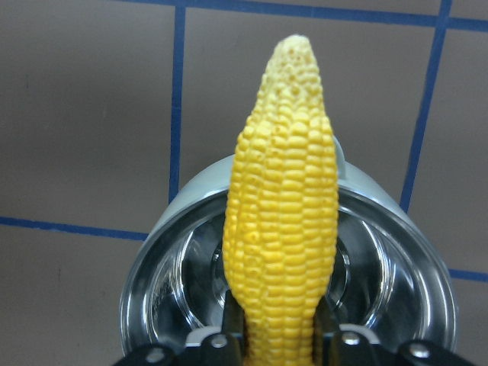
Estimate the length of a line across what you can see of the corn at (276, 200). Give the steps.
True size ~ 4.4 cm
Endpoints: (228, 197), (337, 205)
Size in the image = sqrt((337 - 228)**2 + (205 - 197)**2) = 109 px
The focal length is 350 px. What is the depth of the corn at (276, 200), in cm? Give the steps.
Distance = focal length * true size / size in the image = 350 * 4.4 / 109 = 14.1 cm
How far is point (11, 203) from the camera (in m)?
0.384
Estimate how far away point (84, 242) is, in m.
0.390
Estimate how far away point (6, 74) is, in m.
0.351
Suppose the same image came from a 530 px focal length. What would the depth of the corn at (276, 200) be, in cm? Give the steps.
Distance = focal length * true size / size in the image = 530 * 4.4 / 109 = 21.4 cm
